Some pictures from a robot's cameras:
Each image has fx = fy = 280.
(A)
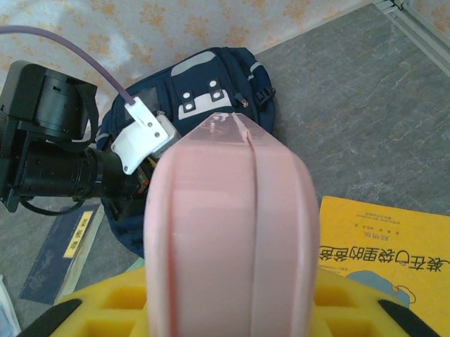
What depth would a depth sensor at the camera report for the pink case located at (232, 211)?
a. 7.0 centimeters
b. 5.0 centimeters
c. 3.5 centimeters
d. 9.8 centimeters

b. 5.0 centimeters

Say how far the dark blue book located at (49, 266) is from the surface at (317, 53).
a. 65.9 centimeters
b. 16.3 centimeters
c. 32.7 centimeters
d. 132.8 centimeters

a. 65.9 centimeters

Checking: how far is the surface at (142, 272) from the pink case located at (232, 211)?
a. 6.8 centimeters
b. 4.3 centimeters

b. 4.3 centimeters

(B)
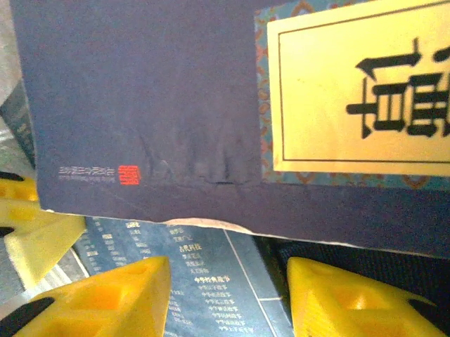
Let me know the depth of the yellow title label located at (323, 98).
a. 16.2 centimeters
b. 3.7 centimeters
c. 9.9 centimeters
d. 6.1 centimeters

d. 6.1 centimeters

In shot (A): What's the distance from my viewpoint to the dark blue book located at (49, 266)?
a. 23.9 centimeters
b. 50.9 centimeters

b. 50.9 centimeters

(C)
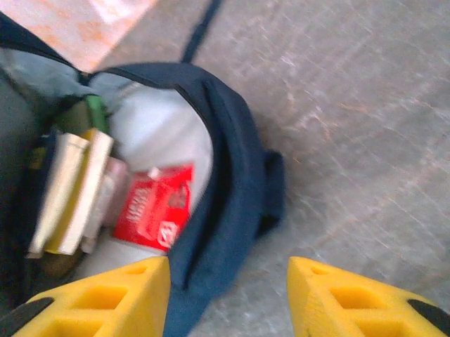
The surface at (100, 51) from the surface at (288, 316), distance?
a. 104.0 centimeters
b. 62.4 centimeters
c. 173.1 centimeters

b. 62.4 centimeters

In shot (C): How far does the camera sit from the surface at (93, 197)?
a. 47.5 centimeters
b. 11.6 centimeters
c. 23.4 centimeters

c. 23.4 centimeters

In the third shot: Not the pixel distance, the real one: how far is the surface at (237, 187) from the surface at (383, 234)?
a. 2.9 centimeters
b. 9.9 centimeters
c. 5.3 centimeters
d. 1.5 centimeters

b. 9.9 centimeters

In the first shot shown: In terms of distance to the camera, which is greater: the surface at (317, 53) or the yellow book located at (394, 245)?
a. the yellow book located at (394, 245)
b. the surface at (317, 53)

b. the surface at (317, 53)

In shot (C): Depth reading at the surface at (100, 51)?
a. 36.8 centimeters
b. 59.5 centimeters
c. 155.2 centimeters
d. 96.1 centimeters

b. 59.5 centimeters

